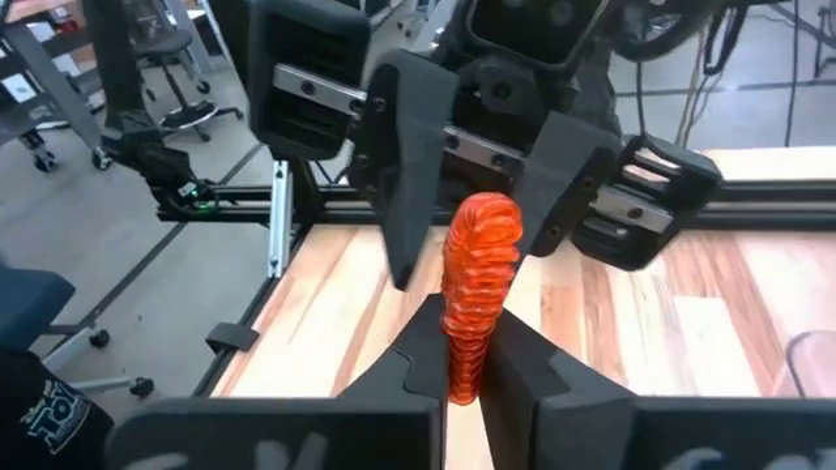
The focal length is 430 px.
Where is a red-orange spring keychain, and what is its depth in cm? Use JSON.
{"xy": [486, 227], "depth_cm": 7.7}
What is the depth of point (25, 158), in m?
3.279
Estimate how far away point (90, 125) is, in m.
2.890
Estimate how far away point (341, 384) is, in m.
0.414
